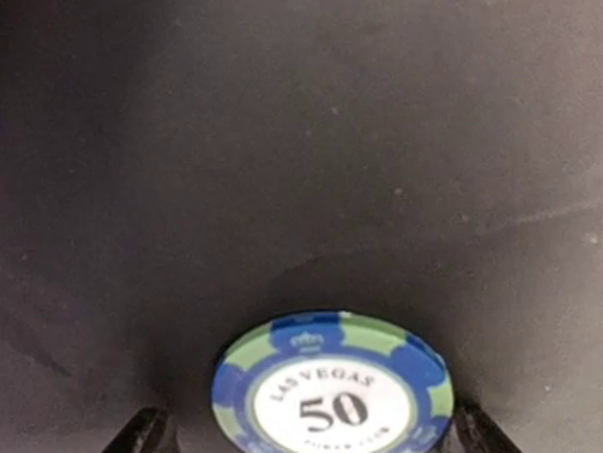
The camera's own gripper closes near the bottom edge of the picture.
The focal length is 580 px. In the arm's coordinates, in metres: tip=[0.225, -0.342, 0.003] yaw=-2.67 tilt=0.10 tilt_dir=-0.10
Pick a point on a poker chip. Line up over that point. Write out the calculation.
Poker chip: at (328, 397)
Where the gripper would land: (312, 437)
Error right in the image ≈ 0.004 m
Error up in the image ≈ 0.014 m
Image right, in the arm's axes = (cos(yaw), sin(yaw)) = (cos(-2.67), sin(-2.67)) = (-0.891, -0.454)
Image up, in the arm's axes = (-sin(yaw), cos(yaw)) = (0.454, -0.891)
Move = error right × image right + error up × image up = 0.004 × (-0.891, -0.454) + 0.014 × (0.454, -0.891) = (0.003, -0.014) m
New position = tip + move = (0.225, -0.342) + (0.003, -0.014) = (0.228, -0.356) m
Distance to move = √(0.003² + (-0.014)²) = 0.014 m
Already lined up (within 0.02 m)? 0.014 < 0.02, so yes
